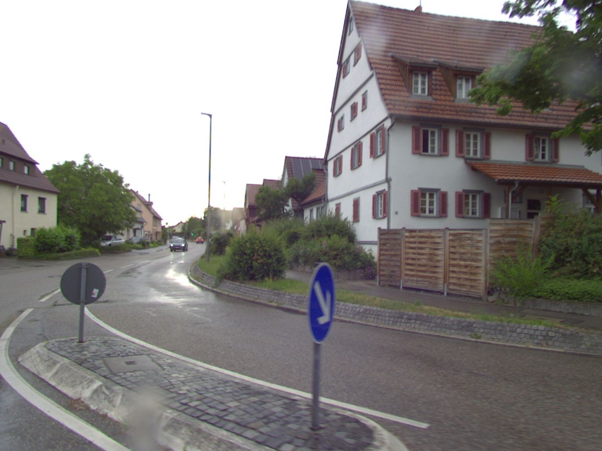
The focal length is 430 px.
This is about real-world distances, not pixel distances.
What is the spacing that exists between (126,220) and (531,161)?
3977 centimetres

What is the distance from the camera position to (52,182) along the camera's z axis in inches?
1653

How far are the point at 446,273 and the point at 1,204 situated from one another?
1174 inches

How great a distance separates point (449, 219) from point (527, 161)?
169 inches

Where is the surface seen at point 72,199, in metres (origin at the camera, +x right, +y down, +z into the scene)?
(-22.13, -2.43, 41.02)

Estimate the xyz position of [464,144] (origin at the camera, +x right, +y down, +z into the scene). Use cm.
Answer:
(644, -310, 1726)

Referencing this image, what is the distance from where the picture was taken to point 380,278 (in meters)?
16.1

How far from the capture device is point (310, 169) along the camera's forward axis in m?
38.7

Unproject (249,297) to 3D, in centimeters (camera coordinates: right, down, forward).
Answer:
(-162, 217, 1335)

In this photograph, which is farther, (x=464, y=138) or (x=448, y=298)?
(x=464, y=138)

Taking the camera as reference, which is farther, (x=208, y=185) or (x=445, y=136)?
(x=208, y=185)

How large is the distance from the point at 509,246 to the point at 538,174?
254 inches

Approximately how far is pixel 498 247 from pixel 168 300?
31.1 ft

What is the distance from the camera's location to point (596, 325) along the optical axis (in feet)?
31.3

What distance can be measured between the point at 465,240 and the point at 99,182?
135 ft

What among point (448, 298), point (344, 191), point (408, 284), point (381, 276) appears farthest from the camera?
point (344, 191)

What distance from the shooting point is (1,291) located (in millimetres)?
13477

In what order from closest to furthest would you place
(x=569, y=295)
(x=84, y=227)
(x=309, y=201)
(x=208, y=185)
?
(x=569, y=295)
(x=208, y=185)
(x=309, y=201)
(x=84, y=227)

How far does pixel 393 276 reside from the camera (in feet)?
46.4

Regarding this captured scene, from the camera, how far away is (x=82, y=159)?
146 feet

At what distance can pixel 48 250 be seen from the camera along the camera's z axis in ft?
93.1

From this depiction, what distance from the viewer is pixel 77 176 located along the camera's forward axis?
44.2 m

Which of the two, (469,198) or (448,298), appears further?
(469,198)
